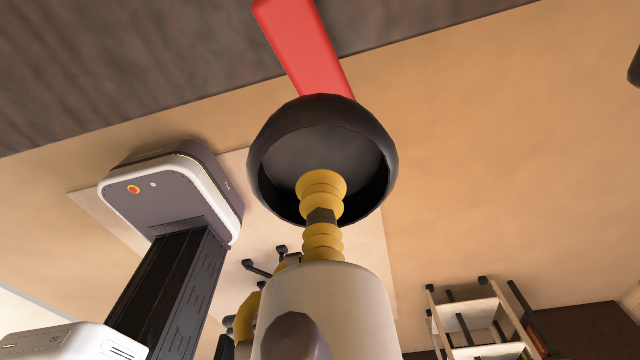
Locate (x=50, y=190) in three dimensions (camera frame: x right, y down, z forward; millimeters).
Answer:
(-1512, 59, 1417)

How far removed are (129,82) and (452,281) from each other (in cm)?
243.9

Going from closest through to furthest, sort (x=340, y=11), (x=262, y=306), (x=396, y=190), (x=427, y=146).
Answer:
(x=262, y=306), (x=340, y=11), (x=427, y=146), (x=396, y=190)

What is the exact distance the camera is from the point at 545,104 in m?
1.17

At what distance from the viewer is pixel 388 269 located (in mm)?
1946

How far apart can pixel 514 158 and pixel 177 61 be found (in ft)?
5.24

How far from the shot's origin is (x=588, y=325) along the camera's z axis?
227.4 centimetres

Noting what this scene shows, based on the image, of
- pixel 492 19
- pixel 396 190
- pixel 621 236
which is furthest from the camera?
pixel 621 236

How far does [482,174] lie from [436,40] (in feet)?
2.64

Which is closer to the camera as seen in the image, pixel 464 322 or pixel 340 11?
pixel 340 11

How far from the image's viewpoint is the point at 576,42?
3.302 ft

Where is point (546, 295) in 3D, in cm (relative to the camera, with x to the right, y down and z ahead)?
(205.7, 104.9, 229.3)

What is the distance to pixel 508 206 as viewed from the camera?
1.57m

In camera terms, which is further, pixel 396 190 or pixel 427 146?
pixel 396 190

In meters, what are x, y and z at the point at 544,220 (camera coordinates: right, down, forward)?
(1.477, 0.266, 1.661)

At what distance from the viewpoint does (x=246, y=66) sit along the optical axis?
1.067 ft

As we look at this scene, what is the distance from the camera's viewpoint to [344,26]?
0.985 feet

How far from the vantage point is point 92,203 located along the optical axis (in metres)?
1.46

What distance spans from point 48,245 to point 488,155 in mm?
2815

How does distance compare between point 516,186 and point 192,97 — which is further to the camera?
point 516,186

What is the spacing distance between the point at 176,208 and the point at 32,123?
876 mm

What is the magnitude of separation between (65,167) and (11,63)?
138.4 cm

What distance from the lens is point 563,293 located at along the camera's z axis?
227.6cm
